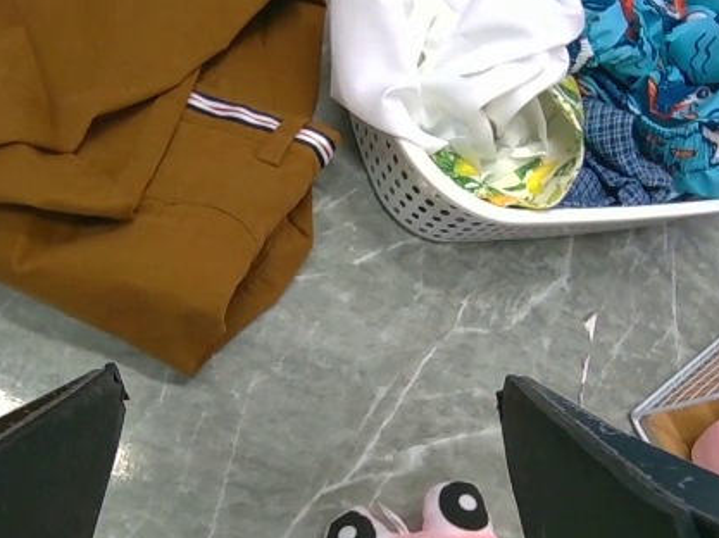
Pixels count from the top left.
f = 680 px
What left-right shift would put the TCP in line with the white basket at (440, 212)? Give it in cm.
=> right by 6.8
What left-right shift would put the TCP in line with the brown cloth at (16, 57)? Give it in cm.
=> left by 15.6
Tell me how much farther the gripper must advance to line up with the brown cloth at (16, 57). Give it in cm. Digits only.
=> 22.4
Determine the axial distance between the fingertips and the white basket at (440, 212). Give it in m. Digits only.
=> 0.236
